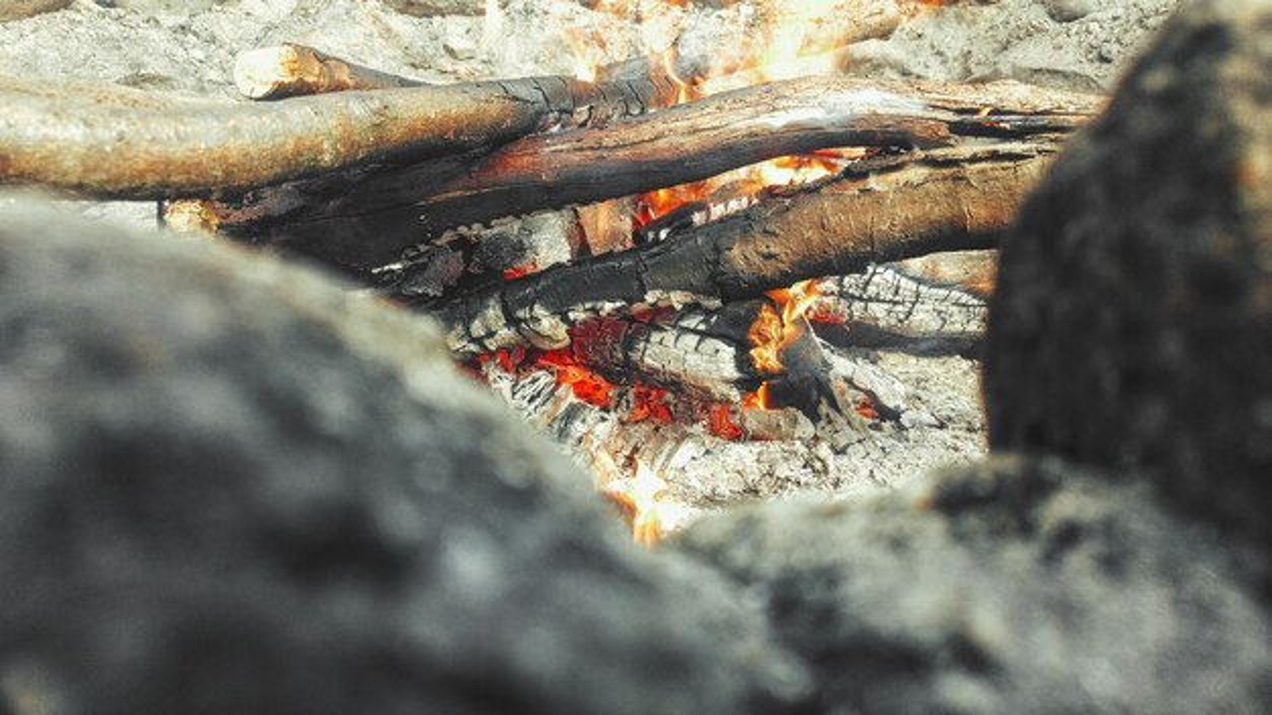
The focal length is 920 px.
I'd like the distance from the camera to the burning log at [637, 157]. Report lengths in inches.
Maybe 24 in.
